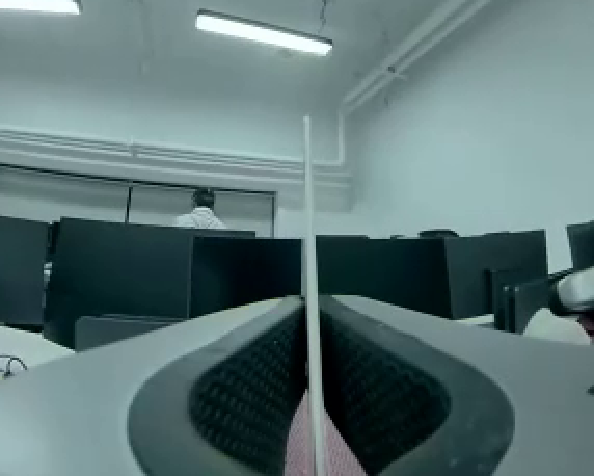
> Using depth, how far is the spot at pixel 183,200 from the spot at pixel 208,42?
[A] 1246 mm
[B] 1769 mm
B
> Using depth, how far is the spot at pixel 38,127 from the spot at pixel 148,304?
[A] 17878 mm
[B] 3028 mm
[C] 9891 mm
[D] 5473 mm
B
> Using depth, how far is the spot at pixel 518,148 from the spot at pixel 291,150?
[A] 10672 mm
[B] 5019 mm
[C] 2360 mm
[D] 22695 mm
C
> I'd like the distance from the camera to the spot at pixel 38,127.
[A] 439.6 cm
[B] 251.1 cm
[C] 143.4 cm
B
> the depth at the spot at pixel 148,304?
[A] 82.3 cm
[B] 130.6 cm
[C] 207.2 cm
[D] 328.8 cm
A
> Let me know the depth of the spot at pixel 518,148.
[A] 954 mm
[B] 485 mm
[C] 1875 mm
C
